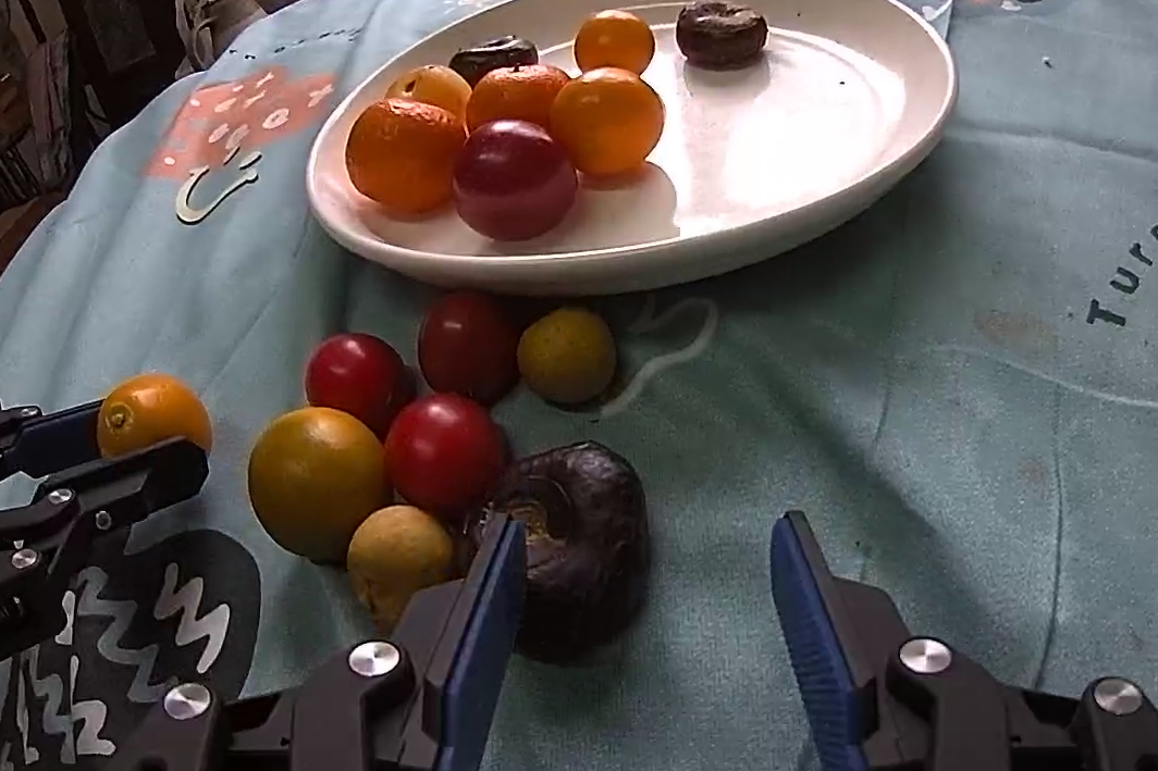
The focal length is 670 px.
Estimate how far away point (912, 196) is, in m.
0.21
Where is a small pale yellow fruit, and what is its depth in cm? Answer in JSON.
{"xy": [399, 558], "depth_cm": 13.4}
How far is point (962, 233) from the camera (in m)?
0.19
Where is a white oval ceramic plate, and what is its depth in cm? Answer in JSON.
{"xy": [805, 142], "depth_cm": 23.4}
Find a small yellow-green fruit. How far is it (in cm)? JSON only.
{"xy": [566, 355], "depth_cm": 16.9}
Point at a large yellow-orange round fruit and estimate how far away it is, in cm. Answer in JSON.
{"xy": [318, 482], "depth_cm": 14.2}
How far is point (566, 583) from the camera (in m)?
0.13
